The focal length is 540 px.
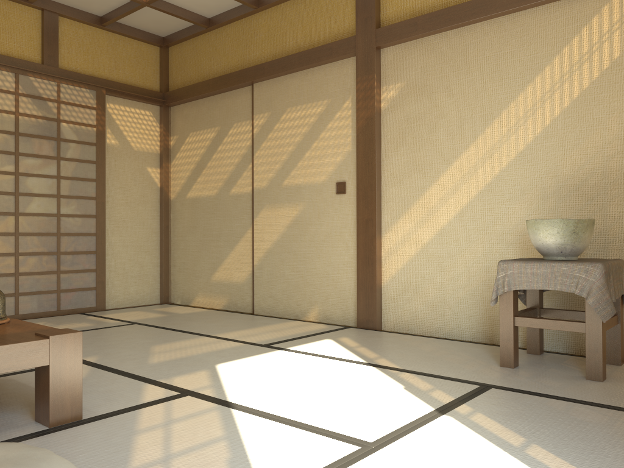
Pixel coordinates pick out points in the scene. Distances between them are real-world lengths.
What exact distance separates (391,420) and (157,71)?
516 cm

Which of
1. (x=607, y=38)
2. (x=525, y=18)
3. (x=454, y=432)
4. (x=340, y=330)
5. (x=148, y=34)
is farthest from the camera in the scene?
(x=148, y=34)

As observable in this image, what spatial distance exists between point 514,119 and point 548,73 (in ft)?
1.12

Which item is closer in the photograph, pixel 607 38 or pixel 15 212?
pixel 607 38

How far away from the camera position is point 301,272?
15.8 ft

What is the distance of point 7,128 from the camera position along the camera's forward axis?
4.80m

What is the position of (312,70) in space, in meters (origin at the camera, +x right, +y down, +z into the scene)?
(0.00, -1.44, 4.76)

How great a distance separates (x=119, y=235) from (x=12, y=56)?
1.94 m

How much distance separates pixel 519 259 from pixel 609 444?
1.41 metres

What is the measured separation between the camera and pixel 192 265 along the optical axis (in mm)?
5887

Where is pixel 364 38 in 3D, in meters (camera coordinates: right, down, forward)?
(0.42, -1.56, 4.31)

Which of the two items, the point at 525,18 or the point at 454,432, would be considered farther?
the point at 525,18

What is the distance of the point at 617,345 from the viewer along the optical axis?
302 centimetres

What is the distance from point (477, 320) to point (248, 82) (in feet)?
10.1

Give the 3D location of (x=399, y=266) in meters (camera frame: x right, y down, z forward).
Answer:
(0.68, 0.25, 4.18)

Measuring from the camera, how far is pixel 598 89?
3.28m

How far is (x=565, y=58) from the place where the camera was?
340cm

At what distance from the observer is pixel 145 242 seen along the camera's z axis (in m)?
5.96

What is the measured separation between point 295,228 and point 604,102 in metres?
2.61

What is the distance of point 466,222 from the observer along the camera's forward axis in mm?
3825

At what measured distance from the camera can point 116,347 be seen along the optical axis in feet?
11.8

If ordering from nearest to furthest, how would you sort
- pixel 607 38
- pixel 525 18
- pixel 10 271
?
pixel 607 38 → pixel 525 18 → pixel 10 271

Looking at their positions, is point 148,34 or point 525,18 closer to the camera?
point 525,18
